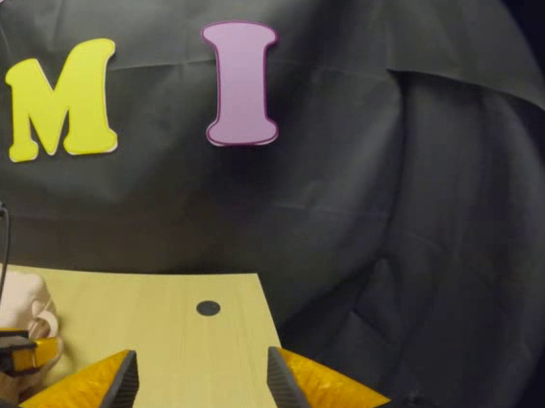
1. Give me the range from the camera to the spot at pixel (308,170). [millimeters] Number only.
761
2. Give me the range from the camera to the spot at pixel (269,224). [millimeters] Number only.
782
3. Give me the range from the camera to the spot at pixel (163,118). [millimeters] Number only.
604
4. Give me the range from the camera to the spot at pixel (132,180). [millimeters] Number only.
634
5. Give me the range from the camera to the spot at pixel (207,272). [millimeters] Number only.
793
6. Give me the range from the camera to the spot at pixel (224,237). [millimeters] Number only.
763
